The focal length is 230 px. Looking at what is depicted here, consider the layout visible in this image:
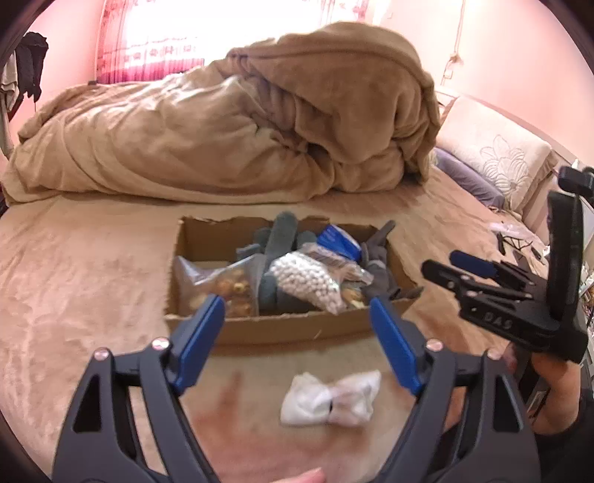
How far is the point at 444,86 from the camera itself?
4.020ft

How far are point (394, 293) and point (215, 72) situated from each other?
600mm

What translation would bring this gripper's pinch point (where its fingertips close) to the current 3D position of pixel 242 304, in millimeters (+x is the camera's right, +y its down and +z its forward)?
(-47, 23, 67)

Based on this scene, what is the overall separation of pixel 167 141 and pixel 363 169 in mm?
406

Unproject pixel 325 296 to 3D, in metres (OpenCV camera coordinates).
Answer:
(0.024, 0.045, 0.177)

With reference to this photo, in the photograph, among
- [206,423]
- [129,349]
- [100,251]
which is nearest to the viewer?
[206,423]

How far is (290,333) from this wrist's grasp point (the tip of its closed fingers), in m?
0.083

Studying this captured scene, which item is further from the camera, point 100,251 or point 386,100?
point 386,100

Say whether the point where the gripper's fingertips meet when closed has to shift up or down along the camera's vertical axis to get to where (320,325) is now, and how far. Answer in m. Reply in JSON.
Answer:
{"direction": "down", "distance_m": 0.042}

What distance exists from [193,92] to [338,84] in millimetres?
255

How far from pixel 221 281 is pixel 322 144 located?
1.035 ft

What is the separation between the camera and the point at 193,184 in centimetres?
35.4

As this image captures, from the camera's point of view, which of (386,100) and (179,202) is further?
(179,202)

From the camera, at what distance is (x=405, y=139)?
18.56 inches

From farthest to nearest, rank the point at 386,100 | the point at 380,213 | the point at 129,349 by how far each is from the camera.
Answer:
the point at 380,213, the point at 386,100, the point at 129,349

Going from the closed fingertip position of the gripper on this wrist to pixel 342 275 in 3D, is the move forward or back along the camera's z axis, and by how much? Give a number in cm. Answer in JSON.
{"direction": "forward", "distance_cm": 7.8}

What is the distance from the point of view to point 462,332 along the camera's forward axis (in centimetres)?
25.3

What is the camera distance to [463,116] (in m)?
0.901

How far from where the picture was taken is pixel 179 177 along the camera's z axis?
340mm

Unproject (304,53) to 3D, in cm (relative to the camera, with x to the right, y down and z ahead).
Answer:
(1.5, -28.5, 26.2)

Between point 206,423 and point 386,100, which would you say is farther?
point 386,100

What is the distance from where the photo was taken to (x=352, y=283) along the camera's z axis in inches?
8.70

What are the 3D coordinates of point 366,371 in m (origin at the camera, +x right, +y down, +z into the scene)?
(0.076, 0.140, 0.206)

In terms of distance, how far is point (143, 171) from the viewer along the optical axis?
1.057 feet

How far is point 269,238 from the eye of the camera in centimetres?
25.1

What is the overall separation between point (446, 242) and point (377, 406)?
0.403 meters

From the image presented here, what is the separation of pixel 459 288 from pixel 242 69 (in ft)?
1.708
